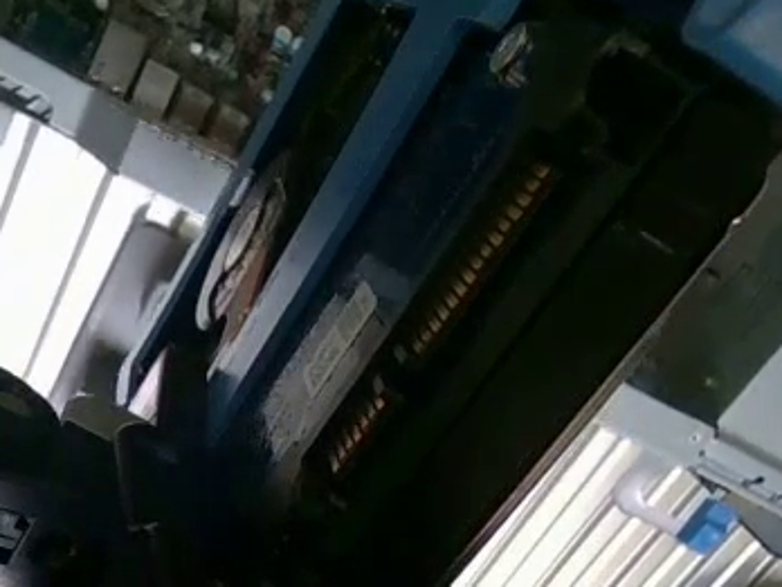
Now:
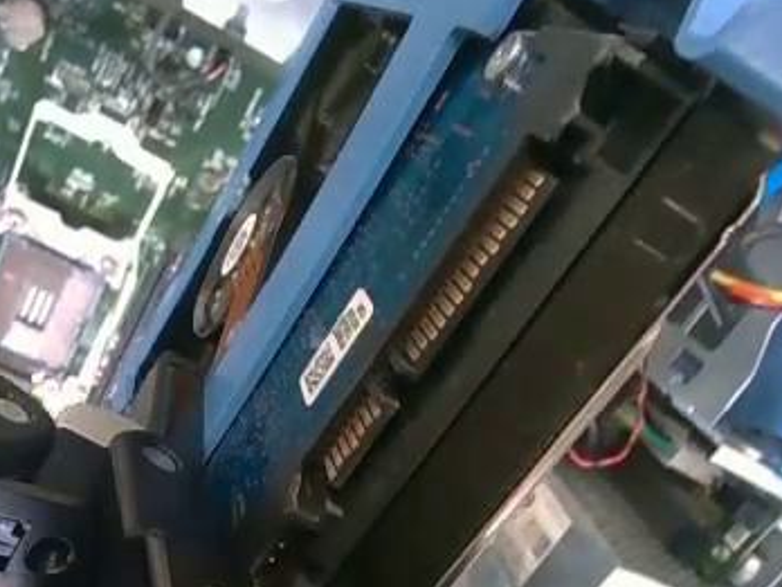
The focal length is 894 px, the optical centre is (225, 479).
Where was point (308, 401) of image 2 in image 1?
moved
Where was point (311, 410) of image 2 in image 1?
moved
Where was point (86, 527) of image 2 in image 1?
moved
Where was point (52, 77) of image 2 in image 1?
out of view
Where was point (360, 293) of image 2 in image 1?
moved
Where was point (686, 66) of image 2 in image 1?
on the gripper
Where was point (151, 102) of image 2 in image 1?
out of view
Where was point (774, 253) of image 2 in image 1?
out of view
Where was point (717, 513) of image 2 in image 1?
out of view
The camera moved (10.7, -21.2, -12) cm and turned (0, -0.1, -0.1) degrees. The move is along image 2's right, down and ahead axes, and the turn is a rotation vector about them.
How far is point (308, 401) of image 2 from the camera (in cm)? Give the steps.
Match in image 1: it moved, so can't triangulate
Depth by eye ≈ 11.3 cm
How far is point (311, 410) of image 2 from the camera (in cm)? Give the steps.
Match in image 1: it moved, so can't triangulate
Depth by eye ≈ 11.2 cm
